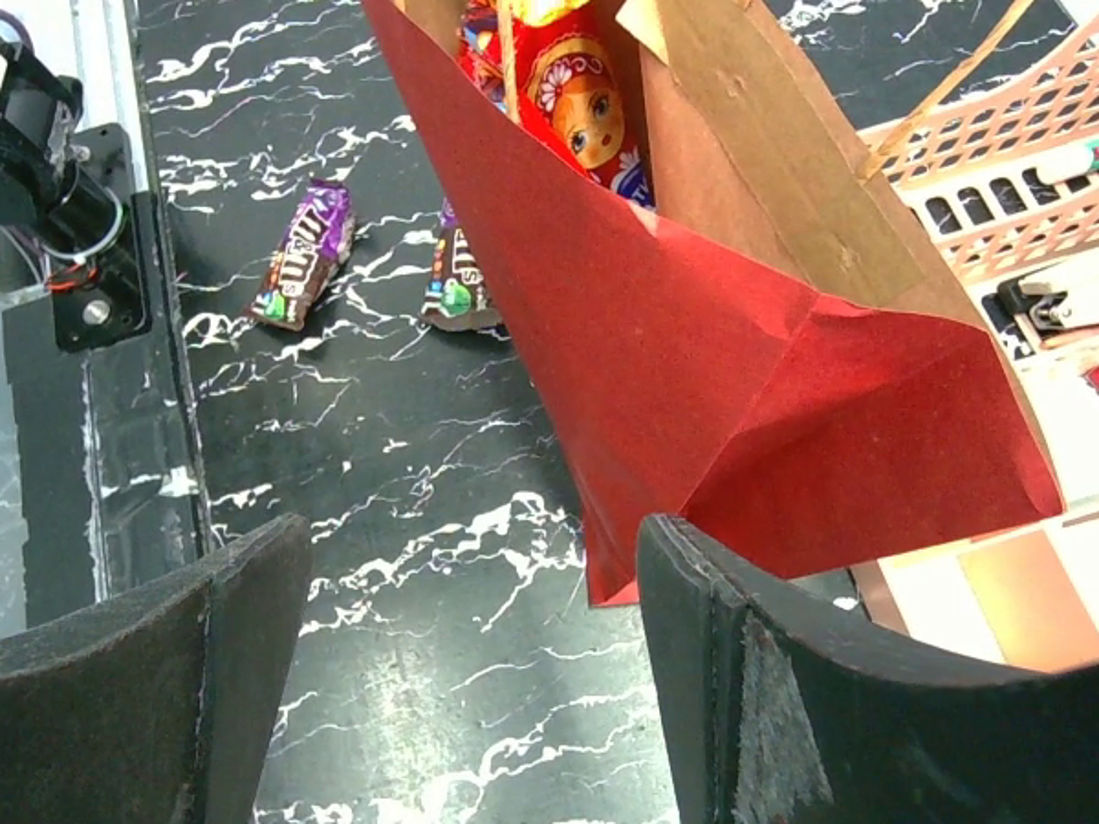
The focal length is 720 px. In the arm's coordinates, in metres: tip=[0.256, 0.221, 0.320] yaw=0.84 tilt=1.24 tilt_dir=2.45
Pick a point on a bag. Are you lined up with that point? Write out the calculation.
Bag: at (845, 425)
Spot straight below the gripper: (540, 650)
Error right in the image ≈ 0.122 m
Error up in the image ≈ 0.061 m
Image right, in the arm's axes = (cos(yaw), sin(yaw)) = (cos(0.84), sin(0.84)) = (0.667, 0.745)
Image up, in the arm's axes = (-sin(yaw), cos(yaw)) = (-0.745, 0.667)
Move = error right × image right + error up × image up = 0.122 × (0.667, 0.745) + 0.061 × (-0.745, 0.667) = (0.036, 0.132) m
Goal = tip + move = (0.256, 0.221) + (0.036, 0.132) = (0.292, 0.353) m
Length of the move = √(0.036² + 0.132²) = 0.137 m
Lined up (within 0.02 m)? 0.137 ≥ 0.02, so no
